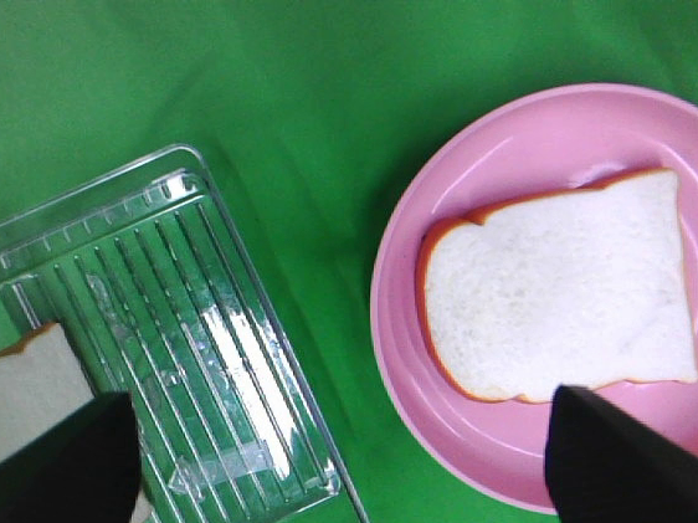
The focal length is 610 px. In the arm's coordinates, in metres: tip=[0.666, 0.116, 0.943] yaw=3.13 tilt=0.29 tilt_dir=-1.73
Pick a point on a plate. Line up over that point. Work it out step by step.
Plate: pixel (563, 137)
Where the gripper would land: (315, 301)
Offset right in the image ≈ 0.122 m
Offset up in the image ≈ 0.087 m
Image right, in the arm's axes = (cos(yaw), sin(yaw)) = (cos(3.13), sin(3.13)) = (-1.000, 0.012)
Image up, in the arm's axes = (-sin(yaw), cos(yaw)) = (-0.012, -1.000)
Move = offset right * image right + offset up * image up = 0.122 * (-1.000, 0.012) + 0.087 * (-0.012, -1.000) = (-0.123, -0.086) m
Target = tip + move = (0.666, 0.116) + (-0.123, -0.086) = (0.543, 0.030) m
Distance to move = sqrt((-0.123)^2 + (-0.086)^2) = 0.150 m
Lined up already (within 0.02 m)? 0.150 >= 0.02, so no
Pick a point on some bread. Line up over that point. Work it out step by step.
Bread: pixel (547, 291)
Where the gripper would land: (315, 301)
Offset right in the image ≈ 0.113 m
Offset up in the image ≈ 0.010 m
Image right, in the arm's axes = (cos(yaw), sin(yaw)) = (cos(3.13), sin(3.13)) = (-1.000, 0.012)
Image up, in the arm's axes = (-sin(yaw), cos(yaw)) = (-0.012, -1.000)
Move = offset right * image right + offset up * image up = 0.113 * (-1.000, 0.012) + 0.010 * (-0.012, -1.000) = (-0.113, -0.009) m
Target = tip + move = (0.666, 0.116) + (-0.113, -0.009) = (0.553, 0.107) m
Distance to move = sqrt((-0.113)^2 + (-0.009)^2) = 0.113 m
Lined up already (within 0.02 m)? 0.113 >= 0.02, so no
